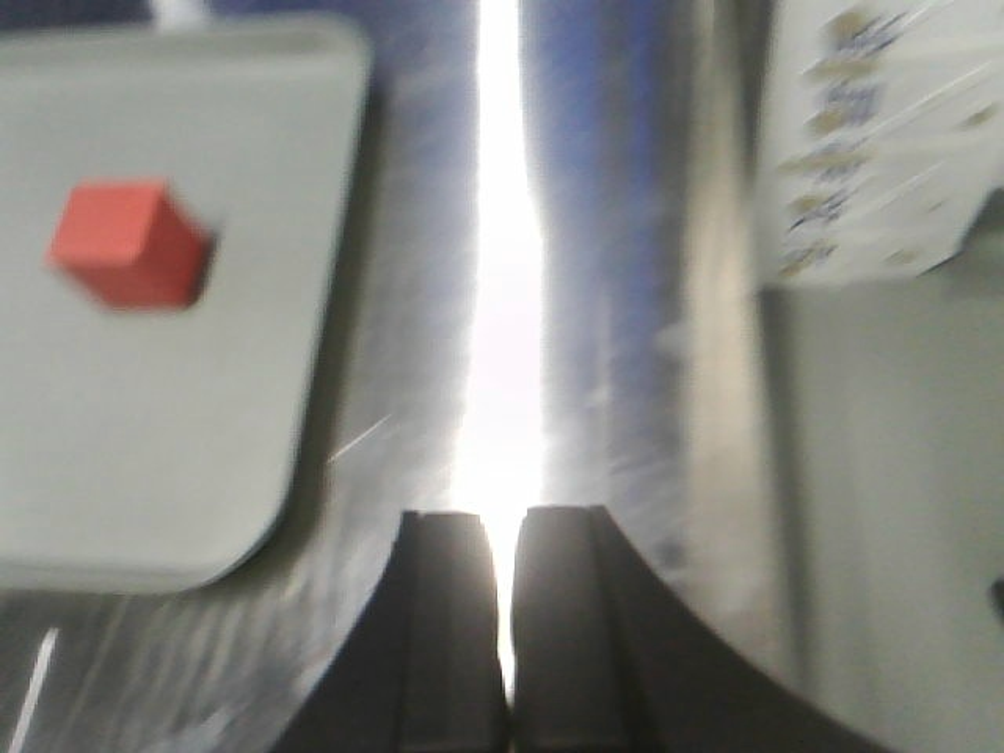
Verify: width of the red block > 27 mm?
yes
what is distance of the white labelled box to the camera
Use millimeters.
~877 mm
